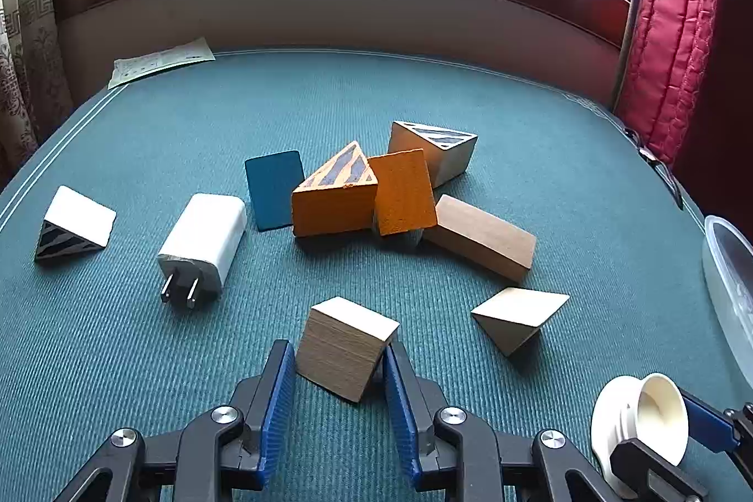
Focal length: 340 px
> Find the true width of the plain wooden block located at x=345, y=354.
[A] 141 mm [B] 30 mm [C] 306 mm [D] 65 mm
B
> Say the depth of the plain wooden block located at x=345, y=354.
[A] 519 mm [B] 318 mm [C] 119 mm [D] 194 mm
C
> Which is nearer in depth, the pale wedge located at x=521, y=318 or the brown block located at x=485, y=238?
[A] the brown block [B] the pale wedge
B
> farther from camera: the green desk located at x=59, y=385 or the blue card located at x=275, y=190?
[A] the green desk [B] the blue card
B
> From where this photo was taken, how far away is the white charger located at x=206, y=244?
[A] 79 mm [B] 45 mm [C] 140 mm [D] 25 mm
C
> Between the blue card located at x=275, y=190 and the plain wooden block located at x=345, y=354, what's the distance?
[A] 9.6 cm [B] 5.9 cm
A
